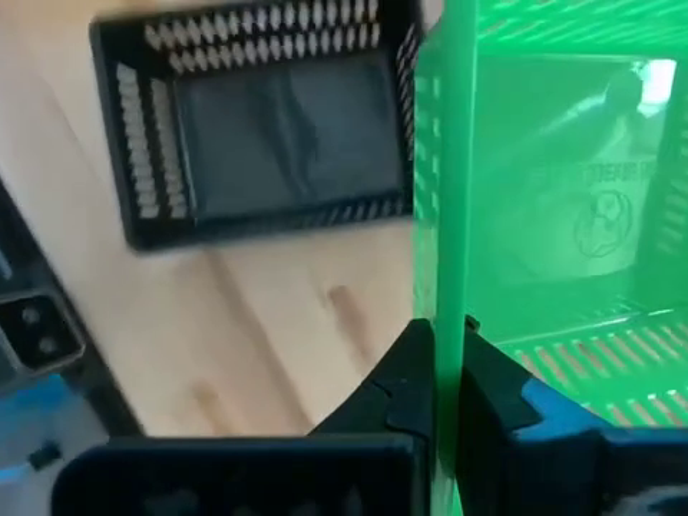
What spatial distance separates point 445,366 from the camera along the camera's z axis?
3.09 inches

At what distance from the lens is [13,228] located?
0.290m

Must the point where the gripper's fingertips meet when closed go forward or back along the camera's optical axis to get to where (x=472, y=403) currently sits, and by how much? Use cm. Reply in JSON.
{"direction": "back", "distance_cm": 3.3}

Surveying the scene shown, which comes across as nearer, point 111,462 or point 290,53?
point 111,462

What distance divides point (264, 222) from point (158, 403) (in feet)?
0.413

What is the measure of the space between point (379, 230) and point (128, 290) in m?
0.152

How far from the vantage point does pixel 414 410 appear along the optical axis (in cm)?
6.3

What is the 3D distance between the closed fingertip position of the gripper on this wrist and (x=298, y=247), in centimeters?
17.6

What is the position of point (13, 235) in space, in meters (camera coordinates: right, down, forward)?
(-0.191, -0.013, 0.290)

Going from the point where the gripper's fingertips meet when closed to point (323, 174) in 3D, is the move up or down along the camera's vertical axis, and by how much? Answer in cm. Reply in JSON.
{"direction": "up", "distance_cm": 6.7}

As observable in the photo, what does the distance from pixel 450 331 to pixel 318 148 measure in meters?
0.209

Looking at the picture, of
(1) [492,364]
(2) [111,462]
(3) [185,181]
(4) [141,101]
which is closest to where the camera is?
(2) [111,462]

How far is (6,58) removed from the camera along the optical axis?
0.933 feet

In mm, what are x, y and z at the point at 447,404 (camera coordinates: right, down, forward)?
(18, 26, 80)

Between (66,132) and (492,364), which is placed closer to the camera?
(492,364)

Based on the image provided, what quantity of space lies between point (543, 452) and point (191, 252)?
25.7cm

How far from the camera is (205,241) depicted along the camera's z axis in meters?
0.272

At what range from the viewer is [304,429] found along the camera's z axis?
281 millimetres

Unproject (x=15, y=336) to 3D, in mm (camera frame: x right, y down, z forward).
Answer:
(-162, 39, 247)

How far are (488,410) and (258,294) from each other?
0.224 metres

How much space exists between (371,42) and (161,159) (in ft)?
0.435

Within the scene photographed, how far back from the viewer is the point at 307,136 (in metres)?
0.270

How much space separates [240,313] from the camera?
28.0 cm

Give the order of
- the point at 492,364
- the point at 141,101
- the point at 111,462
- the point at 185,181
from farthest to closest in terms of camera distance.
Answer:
the point at 185,181 → the point at 141,101 → the point at 492,364 → the point at 111,462

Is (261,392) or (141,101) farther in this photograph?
(261,392)

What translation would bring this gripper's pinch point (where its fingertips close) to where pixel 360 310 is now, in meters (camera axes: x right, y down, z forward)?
(-0.012, 0.012, 0.167)

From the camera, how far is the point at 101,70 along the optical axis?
22.2cm
